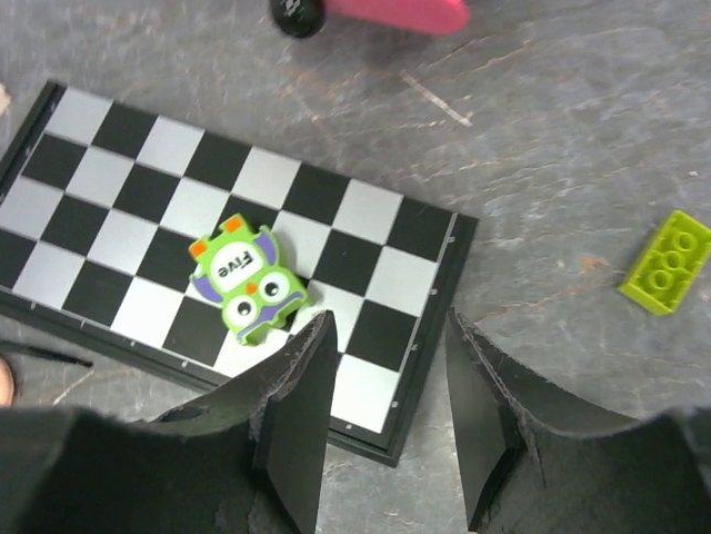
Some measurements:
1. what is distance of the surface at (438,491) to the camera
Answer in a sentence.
In camera coordinates, the surface at (438,491) has a depth of 30.0 cm.
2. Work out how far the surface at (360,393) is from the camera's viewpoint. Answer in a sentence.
The depth of the surface at (360,393) is 28.3 cm.
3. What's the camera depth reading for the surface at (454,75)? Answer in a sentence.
The distance between the camera and the surface at (454,75) comes out to 36.7 cm.
